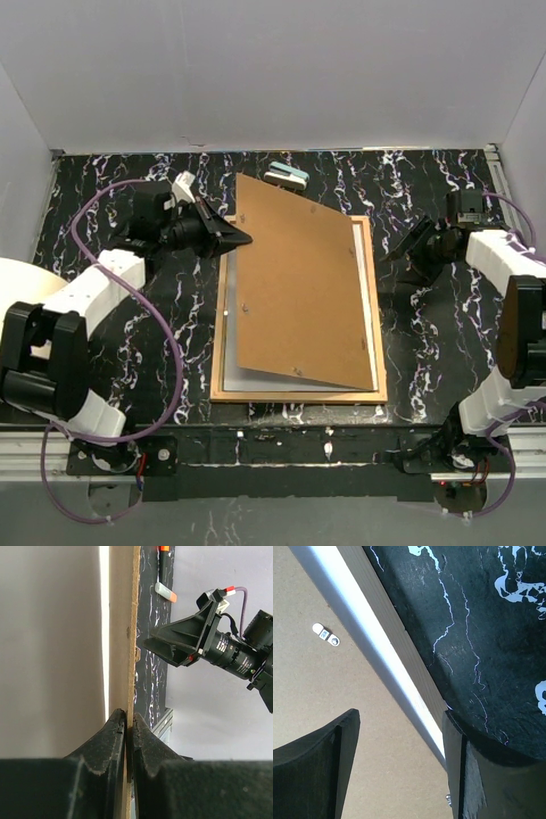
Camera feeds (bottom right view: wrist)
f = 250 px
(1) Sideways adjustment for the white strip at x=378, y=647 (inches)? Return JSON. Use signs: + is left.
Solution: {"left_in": 0.8}
